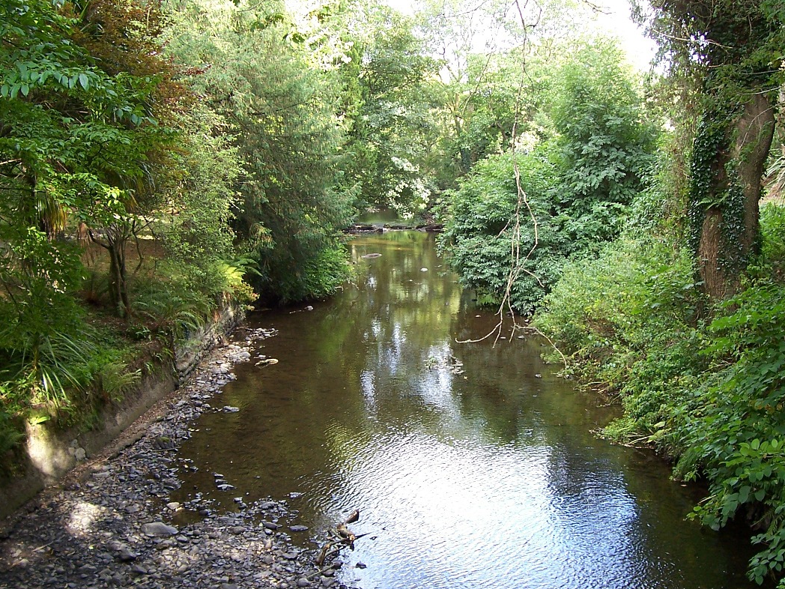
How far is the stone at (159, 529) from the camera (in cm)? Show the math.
Edge pixels: (141, 528), (178, 531)
True span: about 37.9 cm
Span in the image = sqrt((178 - 141)^2 + (531 - 528)^2) = 37 px
Focal length: about 600 px
Distance from the camera = focal length * true span / span in the image = 600 * 37.9 / 37 = 614.6 cm
